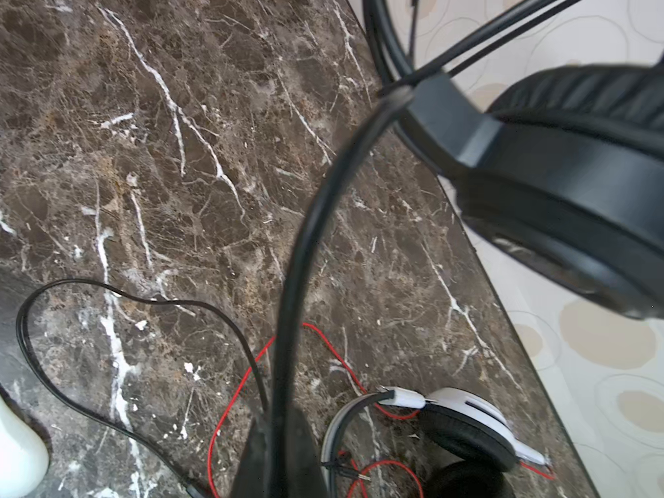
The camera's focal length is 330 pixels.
| the point at <456, 138> z-depth | 0.13 m |
| measured depth of the point at <483, 285> | 0.60 m |
| the point at <104, 400> z-depth | 0.28 m |
| the point at <310, 50> depth from viewpoint | 0.54 m |
